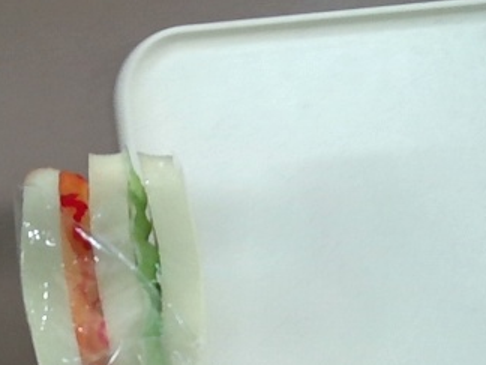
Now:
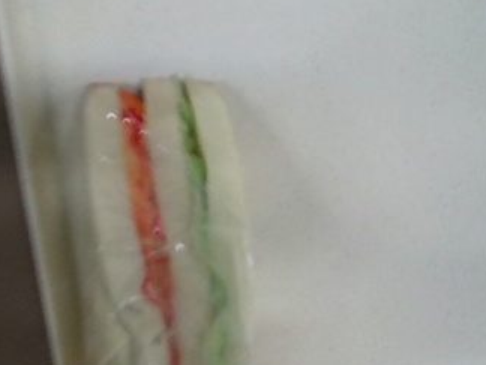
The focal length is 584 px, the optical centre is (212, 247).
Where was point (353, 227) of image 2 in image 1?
[377, 280]
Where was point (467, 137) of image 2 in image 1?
[460, 211]
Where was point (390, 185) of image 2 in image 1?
[404, 248]
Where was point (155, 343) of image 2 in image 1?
moved
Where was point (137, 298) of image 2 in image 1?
moved
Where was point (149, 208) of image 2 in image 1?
moved
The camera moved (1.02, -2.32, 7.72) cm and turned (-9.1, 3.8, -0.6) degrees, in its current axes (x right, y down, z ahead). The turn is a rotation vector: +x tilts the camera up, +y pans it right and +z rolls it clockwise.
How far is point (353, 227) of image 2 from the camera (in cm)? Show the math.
Same point in image 1: (377, 280)
Lens distortion: small
With the camera's turn undone = (377, 280) rotated by (9.1, -3.8, 0.6) degrees = (336, 189)
Shift in y = 189 - 227 = -38 px
Pixels from centre = 189 - 247 = -58 px
Depth = (focal length * move down - pixels from centre * move ahead) / shift = (584 * (-2.32) - (-58) * 7.72) / (-38) = (-1354.88 - (-447.76)) / (-38) = -907.12 / (-38) = 23.9 cm
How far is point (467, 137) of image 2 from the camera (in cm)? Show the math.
Same point in image 1: (460, 211)
Lens distortion: small
With the camera's turn undone = (460, 211) rotated by (9.1, -3.8, 0.6) degrees = (421, 121)
Shift in x = 421 - 467 = -46 px
Pixels from centre = 421 - 212 = 209 px
Depth = (focal length * move right - pixels from centre * move ahead) / shift = (584 * 1.02 - 209 * 7.72) / (-46) = (595.68 - 1613.48) / (-46) = -1017.8 / (-46) = 22.1 cm
